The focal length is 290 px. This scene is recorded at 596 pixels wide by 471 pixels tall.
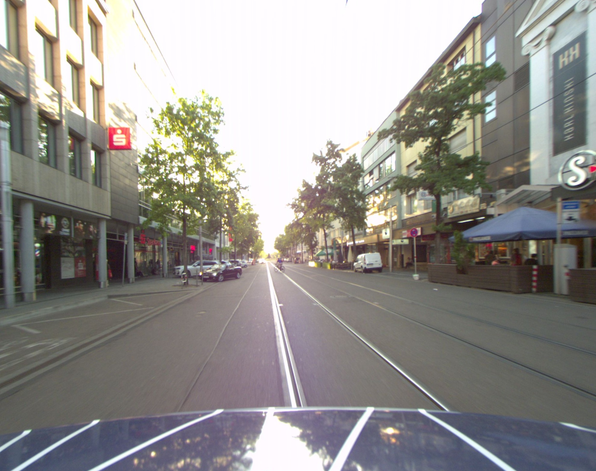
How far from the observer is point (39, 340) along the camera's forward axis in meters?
5.79

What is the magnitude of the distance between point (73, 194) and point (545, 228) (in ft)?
63.5

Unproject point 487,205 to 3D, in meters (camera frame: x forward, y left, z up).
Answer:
(18.74, -11.14, 1.68)

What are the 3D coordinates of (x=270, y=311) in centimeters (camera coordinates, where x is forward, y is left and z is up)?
(887, 87, -237)

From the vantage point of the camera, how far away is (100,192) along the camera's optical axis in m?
14.6

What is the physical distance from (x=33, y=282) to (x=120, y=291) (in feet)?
15.1

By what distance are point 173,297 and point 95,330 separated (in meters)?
6.10

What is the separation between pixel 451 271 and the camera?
1481 centimetres

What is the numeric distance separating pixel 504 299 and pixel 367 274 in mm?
15973

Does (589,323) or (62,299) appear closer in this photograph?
(589,323)

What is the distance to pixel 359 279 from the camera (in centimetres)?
2024

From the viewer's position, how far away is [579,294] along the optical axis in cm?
904

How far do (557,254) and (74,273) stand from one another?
23214 millimetres

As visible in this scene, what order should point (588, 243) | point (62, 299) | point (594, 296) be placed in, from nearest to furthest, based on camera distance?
point (594, 296)
point (62, 299)
point (588, 243)

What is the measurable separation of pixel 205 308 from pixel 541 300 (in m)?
11.3

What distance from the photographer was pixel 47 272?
1468cm

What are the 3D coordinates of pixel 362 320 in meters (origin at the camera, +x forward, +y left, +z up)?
(7.60, -1.65, -2.23)

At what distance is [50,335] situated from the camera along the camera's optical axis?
6.18m

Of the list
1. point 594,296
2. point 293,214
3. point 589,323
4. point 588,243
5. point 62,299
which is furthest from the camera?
point 293,214

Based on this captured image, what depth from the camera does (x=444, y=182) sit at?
52.9 ft

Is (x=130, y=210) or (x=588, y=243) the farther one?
(x=130, y=210)

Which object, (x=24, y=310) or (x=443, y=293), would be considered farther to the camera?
(x=443, y=293)

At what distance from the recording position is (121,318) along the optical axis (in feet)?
27.2
